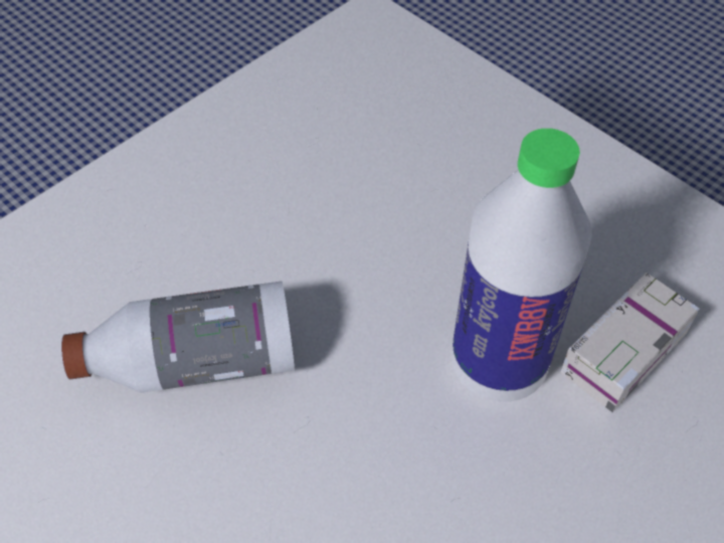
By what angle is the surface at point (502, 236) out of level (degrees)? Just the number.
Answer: 63
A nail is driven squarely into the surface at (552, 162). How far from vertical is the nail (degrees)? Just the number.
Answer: 0
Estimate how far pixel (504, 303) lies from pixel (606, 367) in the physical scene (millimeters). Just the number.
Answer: 110
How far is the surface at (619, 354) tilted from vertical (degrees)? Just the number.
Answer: 90
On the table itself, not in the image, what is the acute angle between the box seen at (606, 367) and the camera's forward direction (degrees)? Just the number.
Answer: 45
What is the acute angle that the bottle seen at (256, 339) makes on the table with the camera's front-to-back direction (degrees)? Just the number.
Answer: 80
